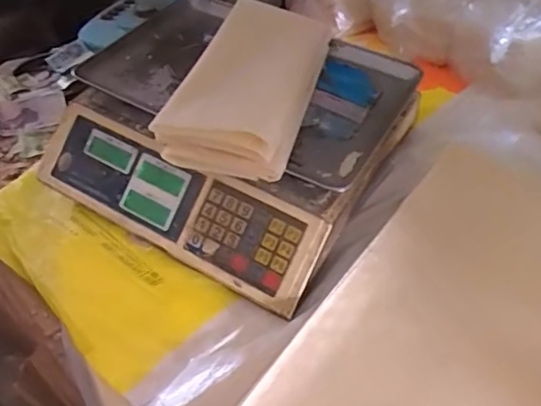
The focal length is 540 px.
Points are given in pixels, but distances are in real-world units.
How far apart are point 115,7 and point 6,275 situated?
548 millimetres

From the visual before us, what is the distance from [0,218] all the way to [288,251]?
357mm

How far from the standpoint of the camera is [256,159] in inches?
18.67

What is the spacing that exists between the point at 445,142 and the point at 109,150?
388 mm

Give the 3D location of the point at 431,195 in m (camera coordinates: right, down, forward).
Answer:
(0.173, -0.008, 0.583)

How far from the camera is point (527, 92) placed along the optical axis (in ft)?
2.31

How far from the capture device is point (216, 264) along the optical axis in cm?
52.4

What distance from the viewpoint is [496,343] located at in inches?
18.31

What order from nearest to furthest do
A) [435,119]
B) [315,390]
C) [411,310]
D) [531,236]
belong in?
1. [315,390]
2. [411,310]
3. [531,236]
4. [435,119]

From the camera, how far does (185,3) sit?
2.220ft

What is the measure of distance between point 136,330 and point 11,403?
62.7 cm

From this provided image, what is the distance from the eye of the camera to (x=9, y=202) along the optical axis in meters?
0.65

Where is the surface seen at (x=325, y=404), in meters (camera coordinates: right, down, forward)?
(0.044, 0.163, 0.441)

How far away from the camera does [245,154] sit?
0.47 metres

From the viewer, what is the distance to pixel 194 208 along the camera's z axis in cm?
53.6

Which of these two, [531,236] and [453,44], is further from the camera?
[453,44]

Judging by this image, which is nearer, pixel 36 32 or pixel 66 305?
pixel 66 305

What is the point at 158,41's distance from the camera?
648 millimetres

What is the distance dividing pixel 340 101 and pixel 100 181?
0.28 m

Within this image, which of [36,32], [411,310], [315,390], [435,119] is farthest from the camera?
[36,32]

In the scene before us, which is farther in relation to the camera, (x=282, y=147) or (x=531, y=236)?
(x=531, y=236)

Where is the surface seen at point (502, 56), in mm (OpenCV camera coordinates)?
(294, -186, 682)

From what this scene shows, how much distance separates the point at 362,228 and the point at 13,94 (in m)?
0.59
